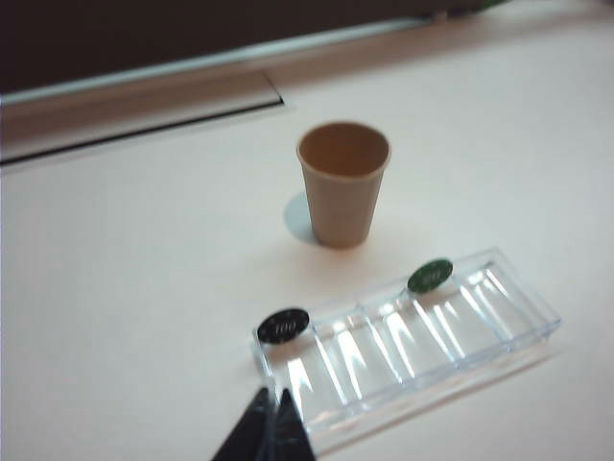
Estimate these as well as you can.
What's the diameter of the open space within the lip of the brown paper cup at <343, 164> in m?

Around 0.07 metres.

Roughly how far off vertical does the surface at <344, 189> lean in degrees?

Around 10°.

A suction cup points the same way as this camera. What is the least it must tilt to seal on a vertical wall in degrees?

Around 47°.

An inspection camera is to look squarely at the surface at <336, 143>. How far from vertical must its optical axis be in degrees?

Around 69°.

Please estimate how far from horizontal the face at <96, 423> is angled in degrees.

Around 0°.

